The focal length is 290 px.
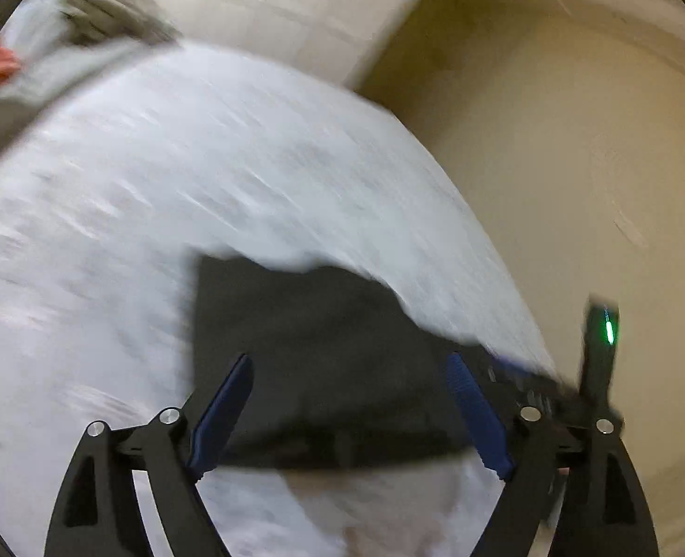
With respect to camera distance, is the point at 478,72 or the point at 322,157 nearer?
the point at 322,157

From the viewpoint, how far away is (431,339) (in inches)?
15.63

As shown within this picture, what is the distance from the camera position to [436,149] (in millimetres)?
2719

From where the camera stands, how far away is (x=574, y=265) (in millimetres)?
1398

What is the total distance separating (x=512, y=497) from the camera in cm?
4.2

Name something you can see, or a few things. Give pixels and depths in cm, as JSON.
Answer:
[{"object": "white patterned bedspread", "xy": [162, 190], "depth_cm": 33.2}, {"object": "pants", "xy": [313, 363], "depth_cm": 28.2}]

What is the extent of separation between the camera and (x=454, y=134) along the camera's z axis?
2.501 meters

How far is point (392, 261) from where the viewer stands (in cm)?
48.6

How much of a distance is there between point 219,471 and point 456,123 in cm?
314.0

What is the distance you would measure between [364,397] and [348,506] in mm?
117

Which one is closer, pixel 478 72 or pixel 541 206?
pixel 541 206

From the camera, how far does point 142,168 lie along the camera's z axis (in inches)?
13.24

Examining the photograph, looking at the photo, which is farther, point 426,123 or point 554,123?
point 426,123

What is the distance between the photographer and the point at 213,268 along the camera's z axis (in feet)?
0.981

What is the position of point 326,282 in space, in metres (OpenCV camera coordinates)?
(-0.020, 0.005, 0.361)

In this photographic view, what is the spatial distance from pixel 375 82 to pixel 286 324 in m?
4.224

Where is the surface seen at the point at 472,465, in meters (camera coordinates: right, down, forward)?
(0.164, 0.240, 0.285)

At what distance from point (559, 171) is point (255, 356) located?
87.24 inches
